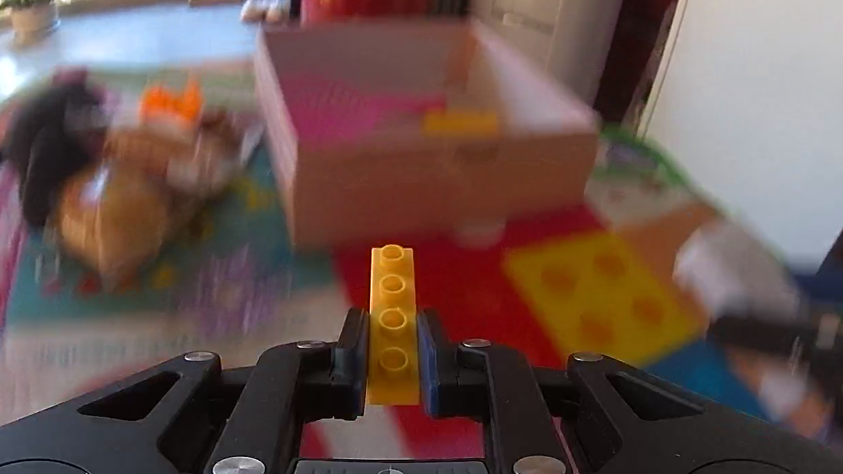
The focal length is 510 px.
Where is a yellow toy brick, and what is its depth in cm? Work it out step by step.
Pixel: (392, 300)
Opposite edges: (370, 325), (416, 325)
Size in pixels = 416 - 370 = 46 px
Real size ≈ 1.1 cm
Distance = focal length * real size / size in pixels = 510 * 1.1 / 46 = 12.2 cm
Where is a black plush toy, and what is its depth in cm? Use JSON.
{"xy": [44, 144], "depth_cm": 25.6}
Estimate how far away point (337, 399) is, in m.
0.09
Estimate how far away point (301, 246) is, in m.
0.28
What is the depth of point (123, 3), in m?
2.36
